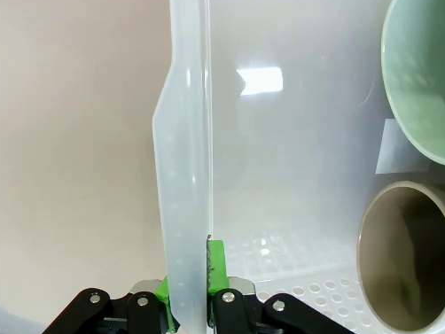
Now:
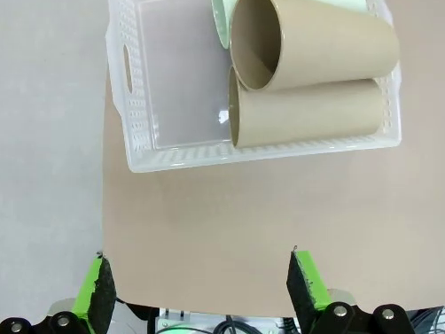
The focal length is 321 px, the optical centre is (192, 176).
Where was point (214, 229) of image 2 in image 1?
[42, 265]
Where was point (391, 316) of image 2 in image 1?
on the gripper
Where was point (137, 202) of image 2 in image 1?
out of view
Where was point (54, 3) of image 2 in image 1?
out of view
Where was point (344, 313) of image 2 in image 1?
on the gripper
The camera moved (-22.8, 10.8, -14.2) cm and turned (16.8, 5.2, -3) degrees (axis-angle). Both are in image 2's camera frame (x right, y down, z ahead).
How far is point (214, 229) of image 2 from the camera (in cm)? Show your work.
In image 1: (42, 265)
Lens distortion: too large to triangulate
Depth ~ 40.4 cm
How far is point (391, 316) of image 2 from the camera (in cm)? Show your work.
In image 1: it moves with the camera, so can't triangulate
Depth ~ 8.6 cm
